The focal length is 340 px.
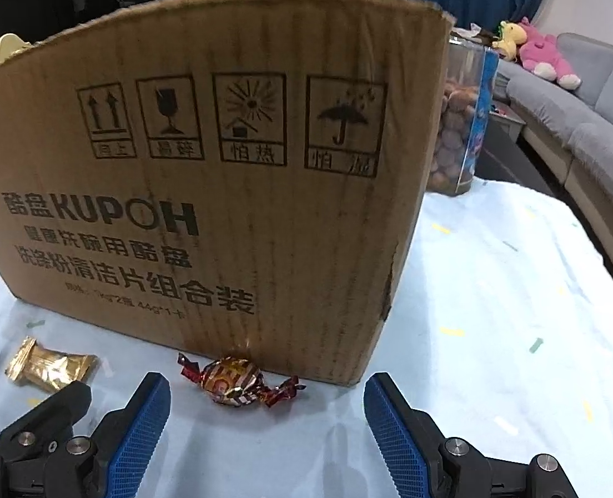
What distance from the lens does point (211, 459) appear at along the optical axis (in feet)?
0.397

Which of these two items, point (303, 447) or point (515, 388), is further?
point (515, 388)

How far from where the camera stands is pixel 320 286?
107 millimetres

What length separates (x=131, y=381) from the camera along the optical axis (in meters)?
0.145

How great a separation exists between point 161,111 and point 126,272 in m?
0.073

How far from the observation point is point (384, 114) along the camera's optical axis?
2.74 inches

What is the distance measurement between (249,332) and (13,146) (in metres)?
0.121

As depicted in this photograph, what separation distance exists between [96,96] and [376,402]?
129 millimetres

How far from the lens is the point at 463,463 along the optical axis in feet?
0.222

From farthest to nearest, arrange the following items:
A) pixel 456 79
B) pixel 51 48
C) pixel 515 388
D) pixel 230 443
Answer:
pixel 456 79 > pixel 515 388 > pixel 230 443 > pixel 51 48

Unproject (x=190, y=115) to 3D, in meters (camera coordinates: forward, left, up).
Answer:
(0.077, 0.028, 0.034)

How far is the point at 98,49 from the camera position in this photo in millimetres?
66

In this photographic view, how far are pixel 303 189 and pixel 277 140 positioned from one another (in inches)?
0.56

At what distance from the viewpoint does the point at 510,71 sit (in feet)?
4.623

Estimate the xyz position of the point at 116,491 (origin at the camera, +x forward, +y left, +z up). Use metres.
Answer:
(0.056, 0.044, -0.057)

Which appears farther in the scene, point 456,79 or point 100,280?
point 456,79

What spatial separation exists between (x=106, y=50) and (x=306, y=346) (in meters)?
0.122

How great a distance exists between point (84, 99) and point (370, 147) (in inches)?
3.10

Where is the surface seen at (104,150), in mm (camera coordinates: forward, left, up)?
(86, 59, 31)

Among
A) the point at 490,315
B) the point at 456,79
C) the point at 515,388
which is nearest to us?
the point at 515,388

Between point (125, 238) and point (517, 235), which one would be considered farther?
point (517, 235)

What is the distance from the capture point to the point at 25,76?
2.76 inches

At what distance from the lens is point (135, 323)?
0.150 meters
